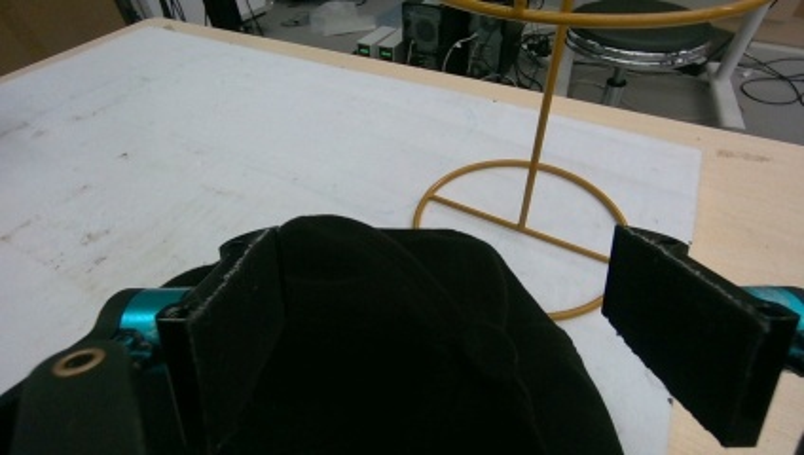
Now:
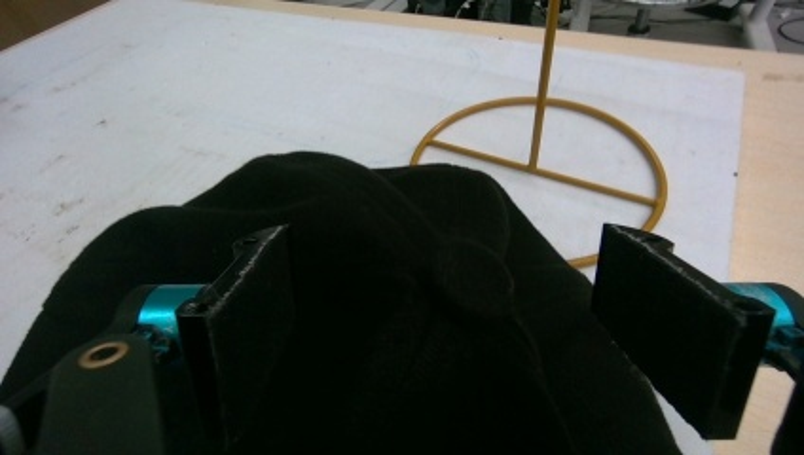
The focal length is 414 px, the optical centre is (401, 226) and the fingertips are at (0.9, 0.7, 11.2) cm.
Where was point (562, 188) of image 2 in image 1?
[545, 247]
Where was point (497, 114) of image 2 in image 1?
[492, 174]
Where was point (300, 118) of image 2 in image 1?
[314, 165]
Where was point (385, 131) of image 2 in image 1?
[392, 183]
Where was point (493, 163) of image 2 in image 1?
[487, 221]
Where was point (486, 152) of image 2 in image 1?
[480, 210]
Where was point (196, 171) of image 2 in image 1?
[217, 210]
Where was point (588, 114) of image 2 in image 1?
[570, 180]
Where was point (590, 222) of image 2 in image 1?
[569, 279]
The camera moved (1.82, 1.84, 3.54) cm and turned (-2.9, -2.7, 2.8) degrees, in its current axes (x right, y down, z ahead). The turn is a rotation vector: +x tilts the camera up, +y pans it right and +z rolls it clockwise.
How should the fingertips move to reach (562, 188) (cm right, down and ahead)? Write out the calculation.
In image 1: (545, 247)
Lens distortion: small
Without the rotation = (545, 247) rotated by (2.9, 2.7, -2.8) degrees = (567, 219)
Shift in y = 219 - 188 = 31 px
Pixels from centre = 219 - 226 = -7 px
Depth = (focal length * move down - pixels from centre * move ahead) / shift = (414 * 1.84 - (-7) * 3.54) / 31 = (761.76 - (-24.78)) / 31 = 786.54 / 31 = 25.4 cm
Right of the camera = (x - centre x) * depth / focal length = (562 - 401) * 25.4 / 414 = 9.9 cm
Down from the camera = (y - centre y) * depth / focal length = (188 - 226) * 25.4 / 414 = -2.3 cm
From the fingertips = (right, down, depth) - fingertips = (9.9, -2.3, 25.4) - (0.9, 0.7, 11.2) = (9.0, -3.0, 14.2) cm
Between the fingers? no
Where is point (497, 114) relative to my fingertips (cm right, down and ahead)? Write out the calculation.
In image 1: (492, 174)
Lens distortion: small
Without the rotation = (492, 174) rotated by (2.9, 2.7, -2.8) degrees = (510, 147)
Shift in y = 147 - 114 = 33 px
Pixels from centre = 147 - 226 = -79 px
Depth = (focal length * move down - pixels from centre * move ahead) / shift = (414 * 1.84 - (-79) * 3.54) / 33 = (761.76 - (-279.66)) / 33 = 1041.42 / 33 = 31.6 cm
Right of the camera = (x - centre x) * depth / focal length = (497 - 401) * 31.6 / 414 = 7.3 cm
Down from the camera = (y - centre y) * depth / focal length = (114 - 226) * 31.6 / 414 = -8.5 cm
From the fingertips = (right, down, depth) - fingertips = (7.3, -8.5, 31.6) - (0.9, 0.7, 11.2) = (6.4, -9.2, 20.4) cm
Between the fingers? no
